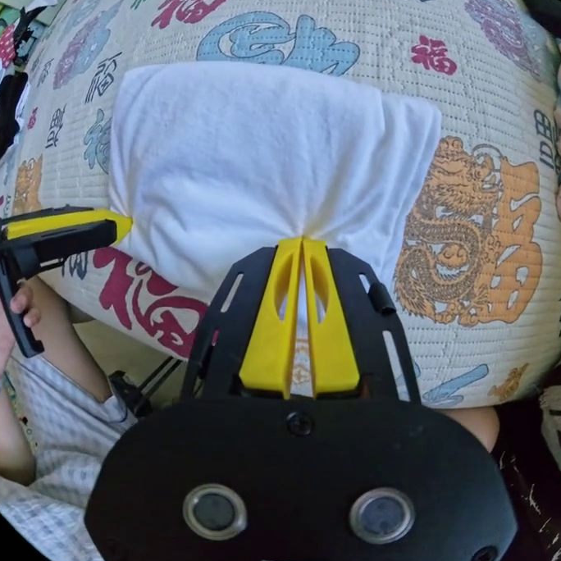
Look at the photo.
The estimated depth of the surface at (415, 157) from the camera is 12 cm.
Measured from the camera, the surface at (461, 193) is 15 cm away.
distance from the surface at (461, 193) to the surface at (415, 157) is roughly 8 cm
